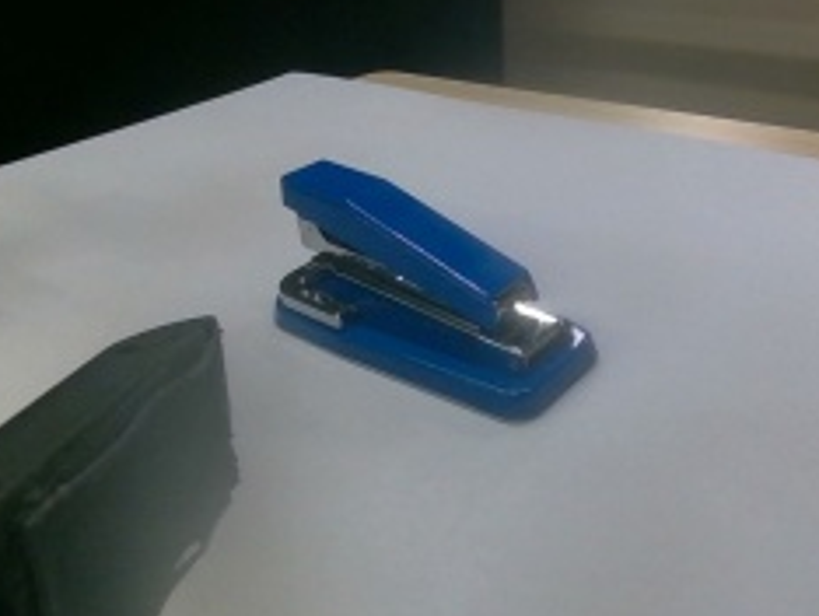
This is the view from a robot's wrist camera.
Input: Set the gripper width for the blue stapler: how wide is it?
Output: 58 millimeters
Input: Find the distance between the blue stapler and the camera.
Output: 280 millimeters
